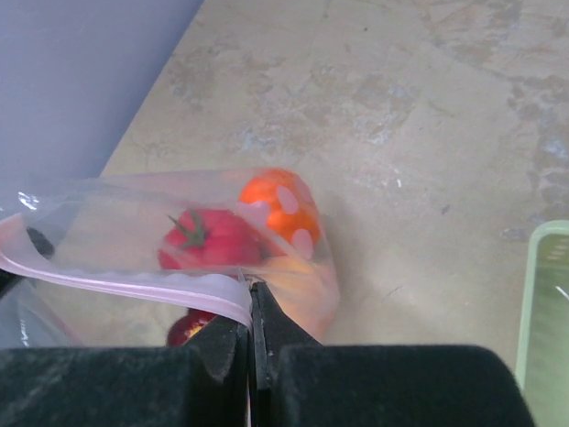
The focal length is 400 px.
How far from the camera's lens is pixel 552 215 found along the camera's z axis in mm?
365

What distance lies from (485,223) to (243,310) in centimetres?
34.2

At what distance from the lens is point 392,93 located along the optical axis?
1.507ft

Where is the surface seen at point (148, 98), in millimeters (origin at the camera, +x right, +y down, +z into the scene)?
(-215, -181, 616)

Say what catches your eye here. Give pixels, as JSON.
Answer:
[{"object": "zipper", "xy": [125, 284]}, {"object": "red tomato", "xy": [213, 240]}]

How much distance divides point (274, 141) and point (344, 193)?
0.12 m

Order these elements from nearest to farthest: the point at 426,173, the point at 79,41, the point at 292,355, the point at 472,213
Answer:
the point at 292,355
the point at 472,213
the point at 426,173
the point at 79,41

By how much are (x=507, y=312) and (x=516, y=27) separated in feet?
0.96

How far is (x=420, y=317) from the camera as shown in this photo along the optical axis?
38.0 centimetres

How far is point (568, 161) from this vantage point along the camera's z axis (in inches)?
14.69

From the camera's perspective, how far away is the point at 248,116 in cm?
52.8

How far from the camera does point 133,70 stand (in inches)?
24.04

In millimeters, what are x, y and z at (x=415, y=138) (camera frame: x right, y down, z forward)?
(138, -79, 433)

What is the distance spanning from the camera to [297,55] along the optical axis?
528 mm

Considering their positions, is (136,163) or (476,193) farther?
(136,163)

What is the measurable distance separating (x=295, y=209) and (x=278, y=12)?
0.36 m

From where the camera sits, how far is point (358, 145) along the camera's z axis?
45.6cm

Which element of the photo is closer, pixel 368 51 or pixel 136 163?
pixel 368 51
